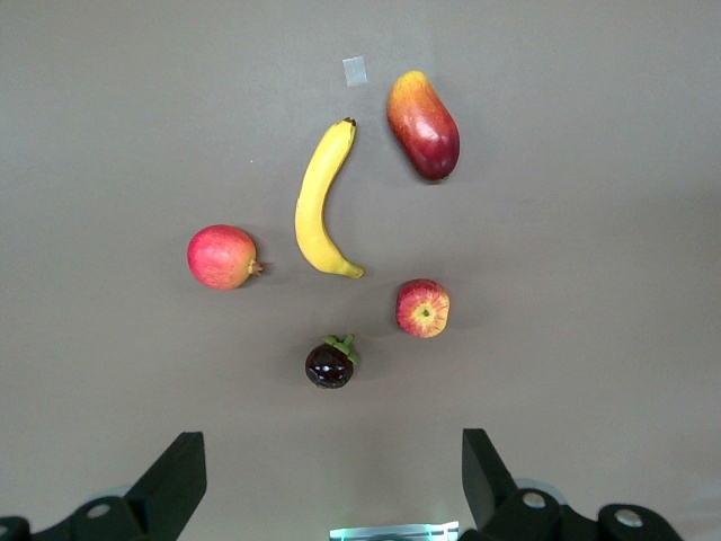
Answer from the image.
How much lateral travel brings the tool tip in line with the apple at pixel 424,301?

right by 8.0 cm

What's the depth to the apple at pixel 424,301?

51.1 cm

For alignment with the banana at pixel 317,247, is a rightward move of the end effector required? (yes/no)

no

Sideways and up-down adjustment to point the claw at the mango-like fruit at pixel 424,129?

right by 7.5 cm; up by 19.3 cm

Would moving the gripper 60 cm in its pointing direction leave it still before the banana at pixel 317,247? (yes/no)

no

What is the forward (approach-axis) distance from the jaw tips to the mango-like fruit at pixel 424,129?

32.5 cm

